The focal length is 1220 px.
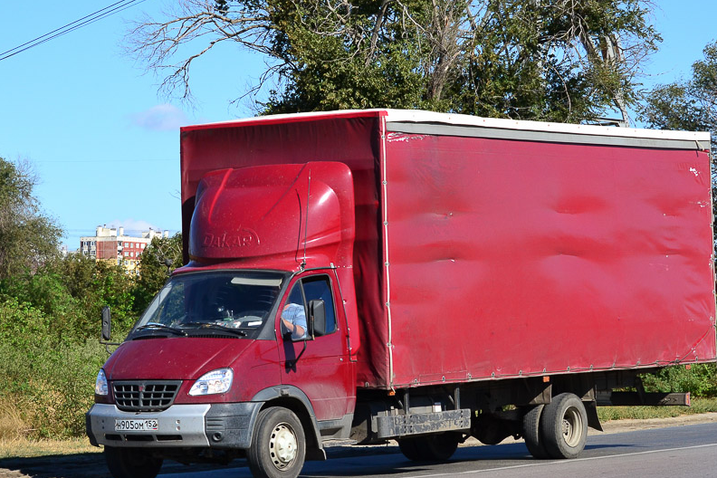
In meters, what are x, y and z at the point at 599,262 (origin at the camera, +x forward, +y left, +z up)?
(15.24, -3.01, -0.30)

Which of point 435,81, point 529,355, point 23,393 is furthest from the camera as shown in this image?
point 435,81

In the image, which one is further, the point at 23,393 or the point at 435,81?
the point at 435,81

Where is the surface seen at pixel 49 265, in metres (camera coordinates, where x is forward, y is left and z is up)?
(49.65, 12.70, -1.10)

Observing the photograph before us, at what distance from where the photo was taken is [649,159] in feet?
52.6

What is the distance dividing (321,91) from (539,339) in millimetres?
15986

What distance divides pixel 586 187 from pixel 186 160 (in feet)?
16.2

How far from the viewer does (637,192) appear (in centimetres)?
1580

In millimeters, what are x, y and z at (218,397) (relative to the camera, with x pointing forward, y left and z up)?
(11794, 1362, -1547)

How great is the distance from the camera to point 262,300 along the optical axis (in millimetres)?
12592

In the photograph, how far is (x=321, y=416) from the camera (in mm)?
12744

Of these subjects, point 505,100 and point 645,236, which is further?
point 505,100

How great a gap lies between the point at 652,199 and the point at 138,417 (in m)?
7.58

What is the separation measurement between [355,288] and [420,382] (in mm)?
1255

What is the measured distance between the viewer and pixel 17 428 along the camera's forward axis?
19.2m

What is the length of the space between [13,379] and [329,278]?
970 centimetres

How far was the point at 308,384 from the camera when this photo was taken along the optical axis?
12.6 meters

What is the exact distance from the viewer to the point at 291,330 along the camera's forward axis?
12.5 meters

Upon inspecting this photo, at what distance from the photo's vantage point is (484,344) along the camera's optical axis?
13925 mm

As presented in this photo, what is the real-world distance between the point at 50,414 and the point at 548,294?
357 inches

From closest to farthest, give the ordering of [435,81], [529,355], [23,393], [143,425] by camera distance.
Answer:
1. [143,425]
2. [529,355]
3. [23,393]
4. [435,81]

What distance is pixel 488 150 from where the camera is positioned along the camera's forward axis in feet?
46.4

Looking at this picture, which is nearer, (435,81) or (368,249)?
(368,249)
